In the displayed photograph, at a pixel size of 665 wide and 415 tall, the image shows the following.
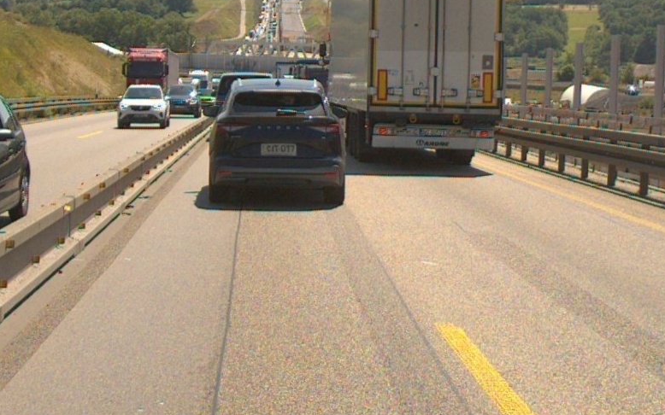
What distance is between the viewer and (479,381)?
24.2ft

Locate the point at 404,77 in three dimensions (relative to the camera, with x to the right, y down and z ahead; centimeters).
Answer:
(136, -235, 2596)

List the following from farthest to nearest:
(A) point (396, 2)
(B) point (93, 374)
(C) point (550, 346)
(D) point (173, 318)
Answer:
(A) point (396, 2)
(D) point (173, 318)
(C) point (550, 346)
(B) point (93, 374)

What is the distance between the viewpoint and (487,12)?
85.0 ft

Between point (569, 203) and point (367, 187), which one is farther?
point (367, 187)

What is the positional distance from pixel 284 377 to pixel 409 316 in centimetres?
209

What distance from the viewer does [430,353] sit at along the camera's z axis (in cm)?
817

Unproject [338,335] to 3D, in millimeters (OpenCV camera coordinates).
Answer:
(34, 767, 8827)

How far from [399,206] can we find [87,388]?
11.2m

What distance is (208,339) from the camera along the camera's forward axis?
28.2ft

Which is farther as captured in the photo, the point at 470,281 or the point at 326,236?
the point at 326,236

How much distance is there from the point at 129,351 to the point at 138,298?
6.35 feet

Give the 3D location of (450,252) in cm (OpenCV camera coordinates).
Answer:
(112, 40, 1321)

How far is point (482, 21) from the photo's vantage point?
1022 inches

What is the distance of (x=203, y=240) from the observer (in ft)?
45.9

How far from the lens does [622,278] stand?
11.6 metres

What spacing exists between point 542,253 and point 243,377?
6.37 m

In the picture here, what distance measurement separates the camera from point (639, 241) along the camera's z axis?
572 inches

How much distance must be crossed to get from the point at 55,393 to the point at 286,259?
17.8ft

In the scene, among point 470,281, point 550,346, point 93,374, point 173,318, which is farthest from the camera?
point 470,281

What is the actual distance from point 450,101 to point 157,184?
7.11 meters

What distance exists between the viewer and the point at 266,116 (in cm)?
1734

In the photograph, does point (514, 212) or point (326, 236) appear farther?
point (514, 212)
